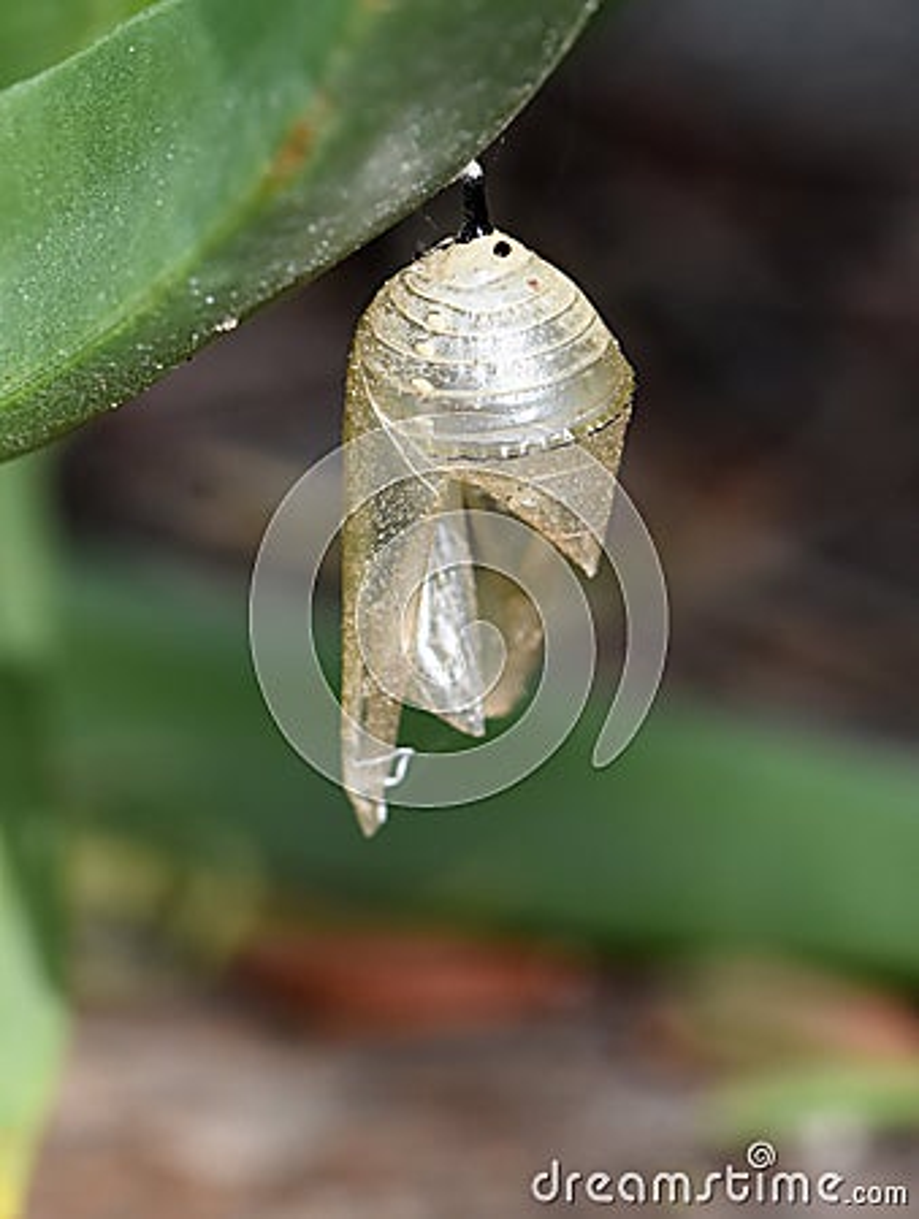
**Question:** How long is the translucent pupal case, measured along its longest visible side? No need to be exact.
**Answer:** 26 mm or so.

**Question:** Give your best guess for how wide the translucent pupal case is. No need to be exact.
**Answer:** 12 mm

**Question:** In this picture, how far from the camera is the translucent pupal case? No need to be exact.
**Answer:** Looks like 139 mm.

